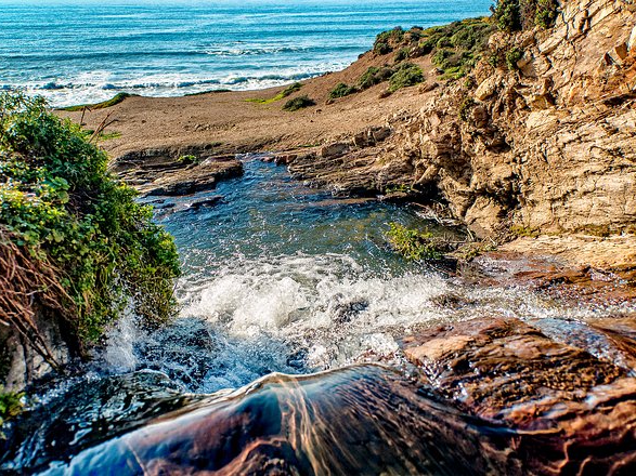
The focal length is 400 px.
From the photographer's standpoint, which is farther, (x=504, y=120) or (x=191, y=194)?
(x=191, y=194)

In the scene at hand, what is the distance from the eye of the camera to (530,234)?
1153cm

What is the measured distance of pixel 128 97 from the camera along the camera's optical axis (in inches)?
1354

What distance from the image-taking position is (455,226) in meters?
14.2

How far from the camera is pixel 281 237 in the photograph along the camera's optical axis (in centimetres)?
1426

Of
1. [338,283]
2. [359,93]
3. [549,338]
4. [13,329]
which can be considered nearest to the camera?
[13,329]

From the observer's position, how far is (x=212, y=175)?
18.8 metres

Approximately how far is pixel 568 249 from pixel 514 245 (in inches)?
71.9

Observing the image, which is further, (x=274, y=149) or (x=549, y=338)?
(x=274, y=149)

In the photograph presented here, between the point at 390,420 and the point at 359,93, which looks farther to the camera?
the point at 359,93

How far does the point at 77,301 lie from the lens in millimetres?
5270

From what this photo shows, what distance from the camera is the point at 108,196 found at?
6.78m

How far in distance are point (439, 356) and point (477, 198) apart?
991cm

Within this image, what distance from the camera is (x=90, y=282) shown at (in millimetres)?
5514

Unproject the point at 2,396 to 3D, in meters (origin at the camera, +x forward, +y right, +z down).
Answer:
(4.03, -3.29, 1.65)

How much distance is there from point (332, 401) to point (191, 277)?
8.66m

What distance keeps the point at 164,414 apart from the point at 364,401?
227cm

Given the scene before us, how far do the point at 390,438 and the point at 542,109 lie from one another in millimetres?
10195

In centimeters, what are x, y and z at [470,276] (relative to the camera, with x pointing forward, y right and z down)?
(1028, 392, 99)

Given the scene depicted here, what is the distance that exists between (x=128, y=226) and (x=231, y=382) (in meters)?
3.49

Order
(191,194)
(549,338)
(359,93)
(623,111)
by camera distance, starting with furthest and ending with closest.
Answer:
(359,93), (191,194), (623,111), (549,338)

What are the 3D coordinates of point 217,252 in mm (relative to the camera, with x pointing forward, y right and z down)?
(13502, -3471, 501)

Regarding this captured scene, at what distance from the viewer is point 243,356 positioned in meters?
7.67
